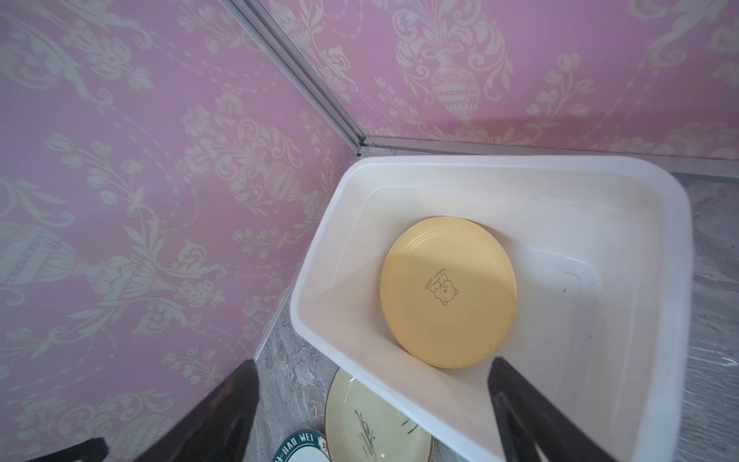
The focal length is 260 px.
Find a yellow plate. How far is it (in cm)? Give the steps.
Location: (447, 280)
Edge pixels: (380, 292), (516, 292)
Span in the image = 516 - 380 = 136 px
Actual span ≈ 19.1 cm
Depth = focal length · actual span / span in the image = 260 · 19.1 / 136 = 36.5 cm
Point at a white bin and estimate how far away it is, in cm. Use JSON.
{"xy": [589, 220], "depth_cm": 25.9}
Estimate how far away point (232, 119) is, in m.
0.501
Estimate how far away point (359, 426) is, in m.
0.395
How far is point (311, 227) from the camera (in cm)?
69.7
